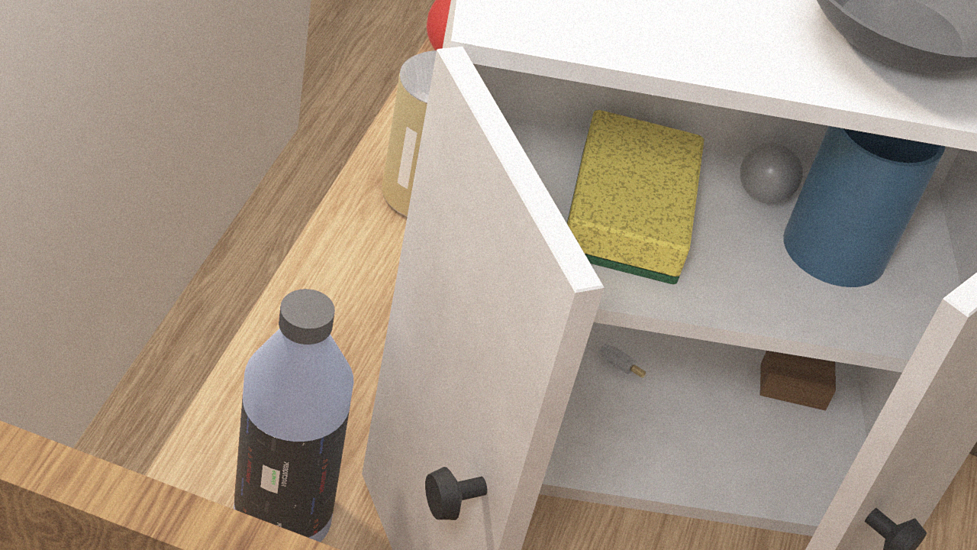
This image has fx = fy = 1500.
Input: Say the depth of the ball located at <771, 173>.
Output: approx. 94.4 centimeters
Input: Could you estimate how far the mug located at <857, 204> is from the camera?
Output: approx. 88.3 centimeters
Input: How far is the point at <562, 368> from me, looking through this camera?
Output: approx. 67.8 centimeters
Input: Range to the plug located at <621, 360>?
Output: approx. 107.4 centimeters
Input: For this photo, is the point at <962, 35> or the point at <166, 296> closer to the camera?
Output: the point at <962, 35>
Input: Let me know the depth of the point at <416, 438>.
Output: approx. 87.1 centimeters
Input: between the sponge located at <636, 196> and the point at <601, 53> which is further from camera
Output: the sponge located at <636, 196>
